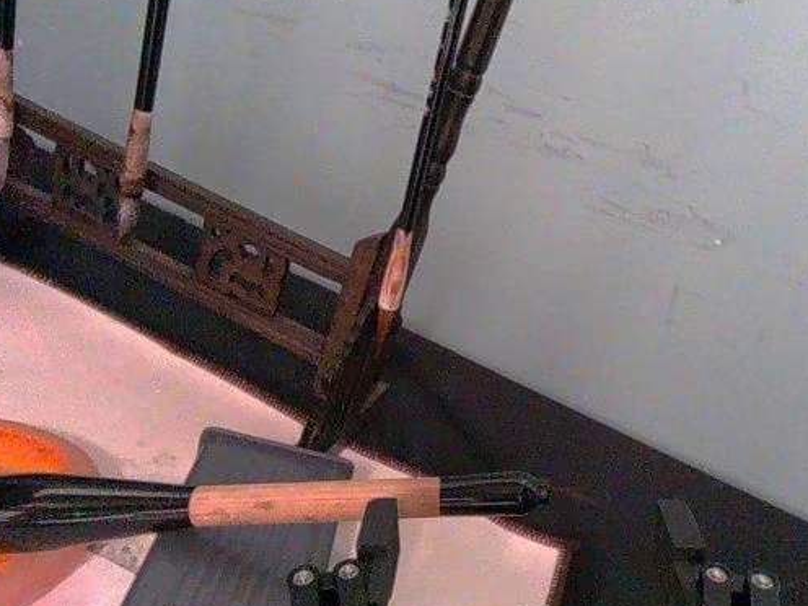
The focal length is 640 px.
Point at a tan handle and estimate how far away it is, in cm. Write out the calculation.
Position in the image: (300, 502)
Opposite edges: (189, 506), (438, 497)
Apparent span = sqrt((438 - 189)^2 + (506 - 497)^2) = 249 px
True span ≈ 8.2 cm
Depth = focal length * true span / apparent span = 640 * 8.2 / 249 = 21.1 cm
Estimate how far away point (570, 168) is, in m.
0.42
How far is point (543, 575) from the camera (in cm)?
32.0
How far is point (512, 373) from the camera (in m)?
0.49
